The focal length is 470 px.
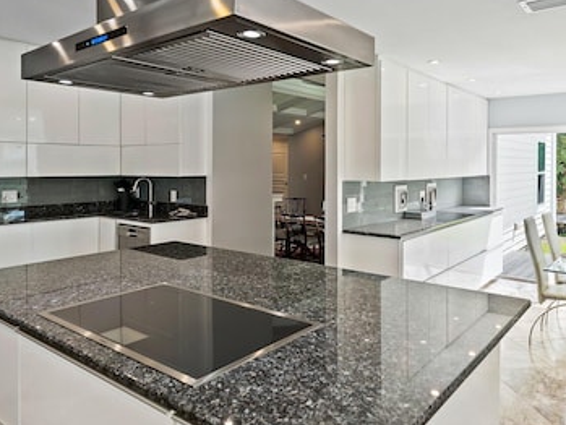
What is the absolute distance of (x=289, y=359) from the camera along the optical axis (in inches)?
50.9

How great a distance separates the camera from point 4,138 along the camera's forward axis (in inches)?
170

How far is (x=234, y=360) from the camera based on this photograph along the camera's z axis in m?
1.30

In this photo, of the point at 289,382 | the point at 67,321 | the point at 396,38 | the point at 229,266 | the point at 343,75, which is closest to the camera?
the point at 289,382

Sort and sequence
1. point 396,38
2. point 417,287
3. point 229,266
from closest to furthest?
point 417,287
point 229,266
point 396,38

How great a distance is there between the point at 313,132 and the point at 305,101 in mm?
2741

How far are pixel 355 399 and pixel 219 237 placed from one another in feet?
12.2

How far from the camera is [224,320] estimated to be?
1.64 meters

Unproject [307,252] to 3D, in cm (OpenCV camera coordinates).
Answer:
(41, 59, 724)

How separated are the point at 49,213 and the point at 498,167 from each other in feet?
17.7

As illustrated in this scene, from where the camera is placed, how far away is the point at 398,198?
188 inches

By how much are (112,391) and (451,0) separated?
8.04 feet

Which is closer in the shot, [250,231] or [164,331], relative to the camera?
[164,331]

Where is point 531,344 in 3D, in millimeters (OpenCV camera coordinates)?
(2008, 1058, 3685)

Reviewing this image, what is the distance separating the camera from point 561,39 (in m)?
3.10

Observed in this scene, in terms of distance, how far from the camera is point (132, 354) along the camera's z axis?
136 centimetres

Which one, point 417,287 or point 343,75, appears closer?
point 417,287

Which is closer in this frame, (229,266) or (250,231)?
(229,266)

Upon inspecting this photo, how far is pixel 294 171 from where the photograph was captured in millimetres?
11221

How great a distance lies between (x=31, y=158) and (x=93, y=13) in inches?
66.6

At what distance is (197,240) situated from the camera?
180 inches

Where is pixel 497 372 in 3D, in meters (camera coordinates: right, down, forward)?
(0.76, 0.56, 1.63)

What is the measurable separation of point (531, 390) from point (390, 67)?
8.68ft
